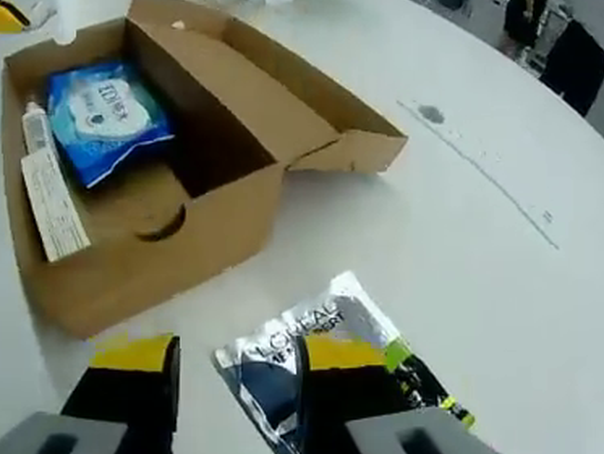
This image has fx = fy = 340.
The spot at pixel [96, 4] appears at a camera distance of 541 mm.
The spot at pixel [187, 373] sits 197 mm from the camera.
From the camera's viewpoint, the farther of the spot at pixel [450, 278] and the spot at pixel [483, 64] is the spot at pixel [483, 64].
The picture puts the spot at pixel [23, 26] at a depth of 210 mm.
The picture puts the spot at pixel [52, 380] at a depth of 165 mm.
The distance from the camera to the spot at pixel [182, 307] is 222 mm.
